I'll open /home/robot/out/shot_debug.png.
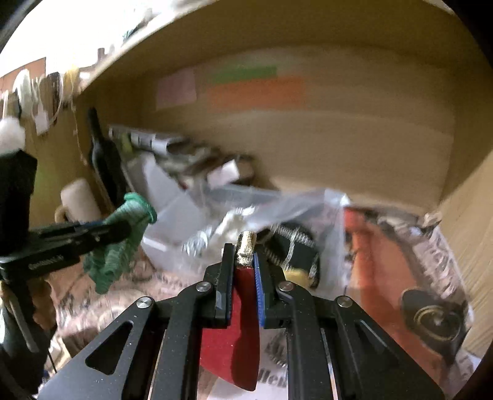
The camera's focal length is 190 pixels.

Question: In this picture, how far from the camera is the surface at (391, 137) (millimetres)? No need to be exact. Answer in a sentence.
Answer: It's roughly 244 millimetres from the lens.

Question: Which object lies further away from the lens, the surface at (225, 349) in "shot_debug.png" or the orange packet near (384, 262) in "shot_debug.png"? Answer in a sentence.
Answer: That's the orange packet near (384, 262) in "shot_debug.png".

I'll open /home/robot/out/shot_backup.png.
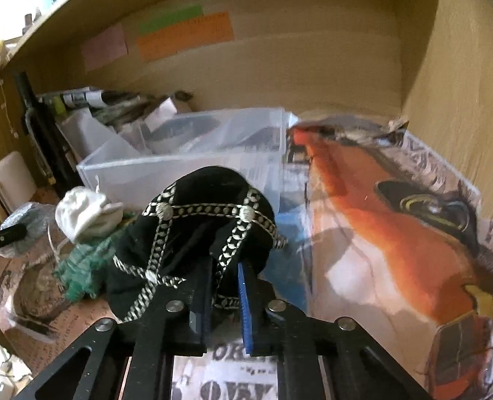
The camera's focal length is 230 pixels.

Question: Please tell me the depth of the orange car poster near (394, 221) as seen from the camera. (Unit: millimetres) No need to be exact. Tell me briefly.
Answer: Estimated at 196 millimetres.

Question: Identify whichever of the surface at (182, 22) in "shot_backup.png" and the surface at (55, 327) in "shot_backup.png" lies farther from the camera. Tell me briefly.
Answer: The surface at (182, 22) in "shot_backup.png", by depth.

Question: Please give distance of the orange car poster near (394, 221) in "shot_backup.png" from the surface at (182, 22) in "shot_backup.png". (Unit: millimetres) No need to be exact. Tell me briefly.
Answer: approx 474 millimetres

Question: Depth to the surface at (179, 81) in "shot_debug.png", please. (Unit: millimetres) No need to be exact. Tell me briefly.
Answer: About 373 millimetres.

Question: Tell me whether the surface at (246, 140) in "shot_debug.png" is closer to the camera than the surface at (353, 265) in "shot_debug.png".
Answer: no

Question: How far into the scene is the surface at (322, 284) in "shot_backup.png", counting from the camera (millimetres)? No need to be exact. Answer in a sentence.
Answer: It's roughly 153 millimetres from the lens.

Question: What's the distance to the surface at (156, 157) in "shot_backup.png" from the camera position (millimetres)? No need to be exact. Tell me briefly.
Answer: 218 millimetres, roughly.

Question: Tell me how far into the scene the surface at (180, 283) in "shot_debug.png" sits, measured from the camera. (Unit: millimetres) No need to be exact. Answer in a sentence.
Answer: I'd say 250 millimetres.

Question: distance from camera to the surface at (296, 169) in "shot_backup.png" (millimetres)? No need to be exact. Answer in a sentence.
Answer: Its depth is about 310 millimetres.

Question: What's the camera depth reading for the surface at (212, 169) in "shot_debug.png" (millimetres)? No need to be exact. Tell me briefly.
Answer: About 370 millimetres from the camera.

